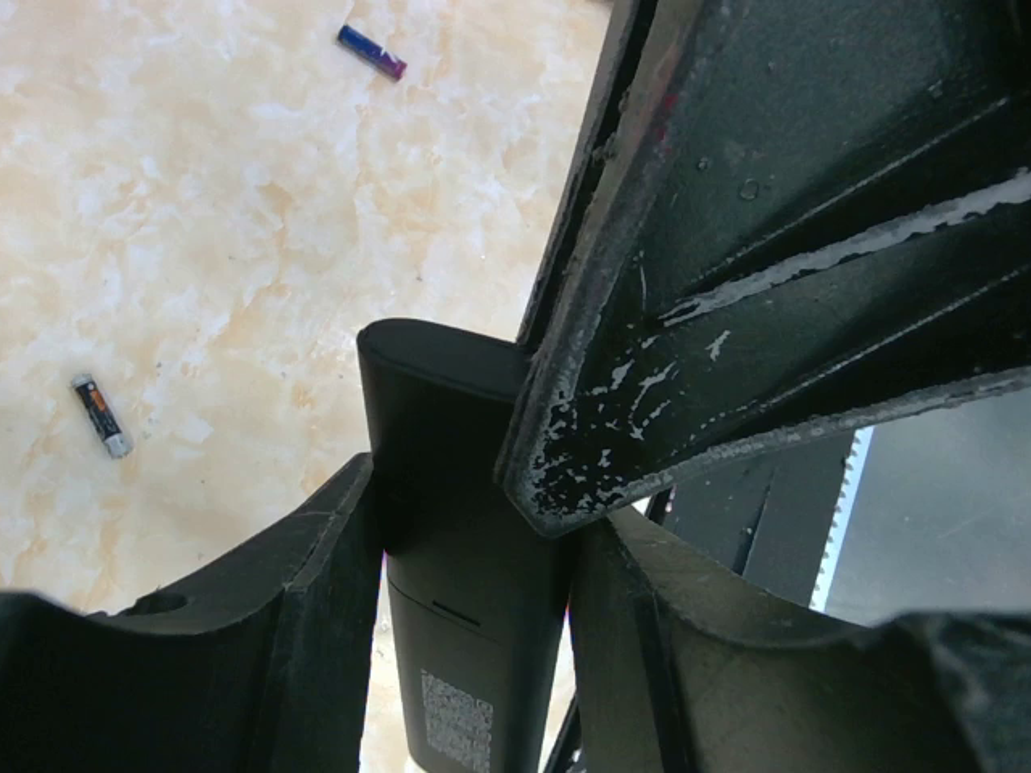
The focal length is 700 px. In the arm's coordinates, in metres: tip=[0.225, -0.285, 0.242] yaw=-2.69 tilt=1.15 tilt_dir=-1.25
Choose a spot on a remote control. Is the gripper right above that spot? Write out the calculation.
Remote control: pixel (466, 483)
Spot straight below the gripper: (470, 476)
Offset right in the picture ≈ -0.011 m
Offset up in the picture ≈ -0.006 m
Picture right, in the arm's axes = (cos(yaw), sin(yaw)) = (cos(-2.69), sin(-2.69)) = (-0.900, -0.436)
Picture up, in the arm's axes = (-sin(yaw), cos(yaw)) = (0.436, -0.900)
Move = offset right · picture right + offset up · picture up = -0.011 · (-0.900, -0.436) + (-0.006) · (0.436, -0.900) = (0.007, 0.010) m
Goal = tip + move = (0.225, -0.285) + (0.007, 0.010) = (0.232, -0.275) m
Length of the move = √(0.007² + 0.010²) = 0.012 m
Lined up (within 0.02 m)? 0.012 < 0.02, so yes
